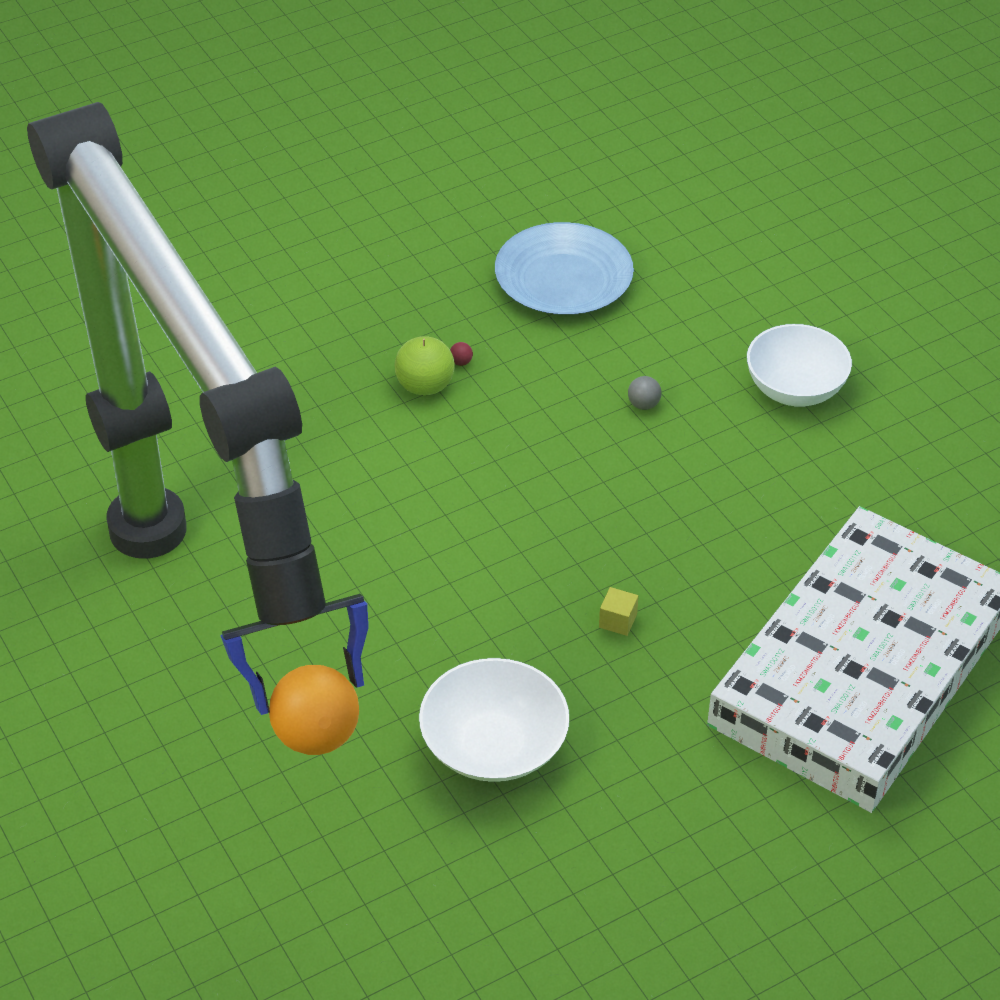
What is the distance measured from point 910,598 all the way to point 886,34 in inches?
43.27

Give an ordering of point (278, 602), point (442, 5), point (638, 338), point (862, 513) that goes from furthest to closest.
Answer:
1. point (442, 5)
2. point (638, 338)
3. point (862, 513)
4. point (278, 602)

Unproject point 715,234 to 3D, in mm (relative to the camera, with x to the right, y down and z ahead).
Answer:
(276, -340, 2868)

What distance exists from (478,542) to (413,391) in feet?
0.770

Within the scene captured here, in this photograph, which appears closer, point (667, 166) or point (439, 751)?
point (439, 751)

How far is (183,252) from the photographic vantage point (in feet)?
9.313

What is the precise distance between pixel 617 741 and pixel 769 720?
16.1 cm

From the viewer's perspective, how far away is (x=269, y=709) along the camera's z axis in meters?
2.061

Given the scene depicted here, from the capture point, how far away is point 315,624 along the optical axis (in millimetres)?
2424

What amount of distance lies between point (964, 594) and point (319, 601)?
0.744 meters

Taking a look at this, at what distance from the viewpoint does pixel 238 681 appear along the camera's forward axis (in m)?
2.370

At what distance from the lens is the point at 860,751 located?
2244 millimetres

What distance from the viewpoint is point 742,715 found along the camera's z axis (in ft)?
7.497

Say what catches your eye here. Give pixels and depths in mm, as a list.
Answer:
- ball (644, 392): 2622 mm
- box (860, 658): 2325 mm

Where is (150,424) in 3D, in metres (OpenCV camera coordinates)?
(-0.368, -0.079, 2.356)

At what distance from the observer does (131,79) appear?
308.4 centimetres

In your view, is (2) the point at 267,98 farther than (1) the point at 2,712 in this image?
Yes

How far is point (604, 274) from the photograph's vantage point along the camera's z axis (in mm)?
2806
